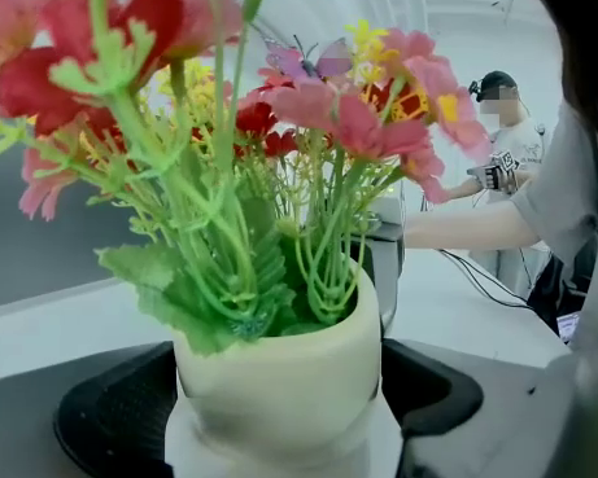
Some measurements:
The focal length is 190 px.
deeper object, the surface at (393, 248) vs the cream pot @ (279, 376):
The surface at (393, 248)
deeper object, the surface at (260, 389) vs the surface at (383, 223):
The surface at (383, 223)
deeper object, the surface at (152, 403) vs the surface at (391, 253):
The surface at (391, 253)
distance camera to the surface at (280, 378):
5cm
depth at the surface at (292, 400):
5cm
